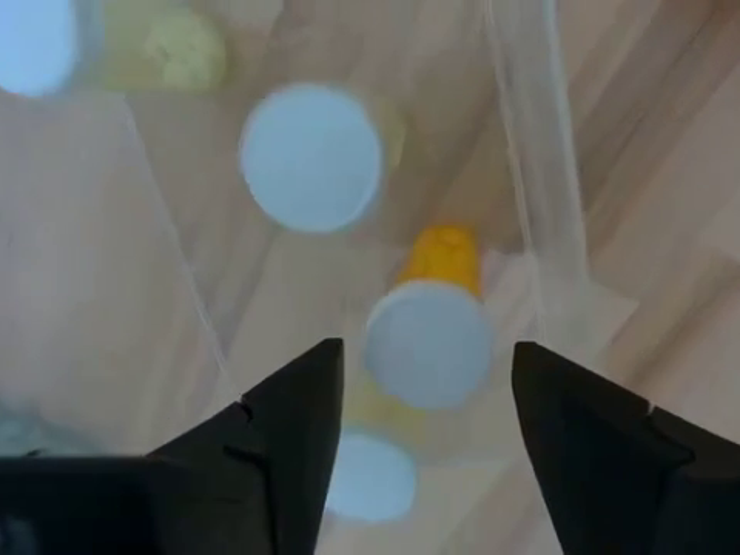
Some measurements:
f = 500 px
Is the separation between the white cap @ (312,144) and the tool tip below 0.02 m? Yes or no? No
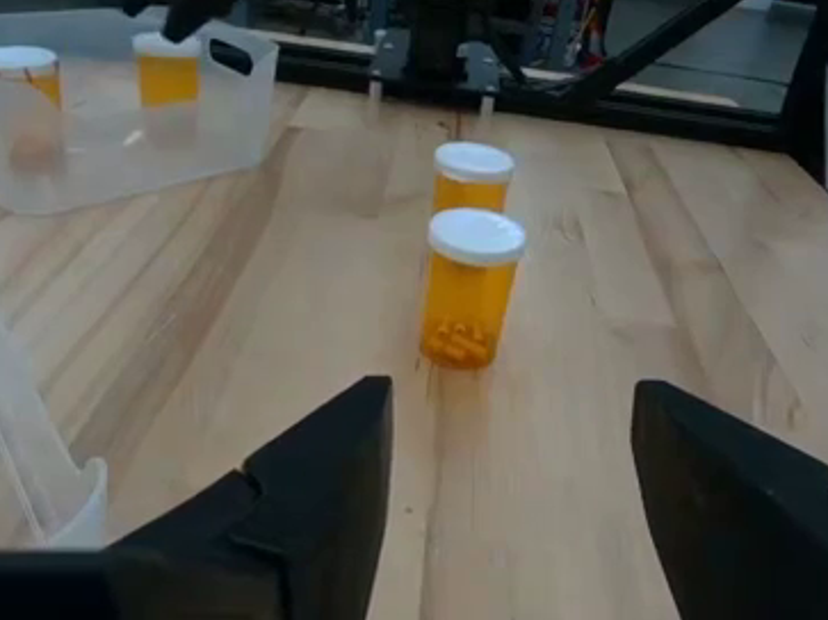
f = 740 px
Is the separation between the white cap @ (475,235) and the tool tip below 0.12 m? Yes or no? No
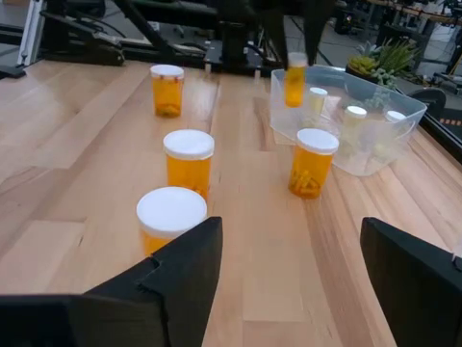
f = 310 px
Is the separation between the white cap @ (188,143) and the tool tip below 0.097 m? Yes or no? No
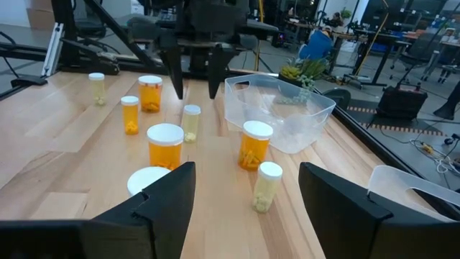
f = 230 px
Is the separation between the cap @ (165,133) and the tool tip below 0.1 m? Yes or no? No
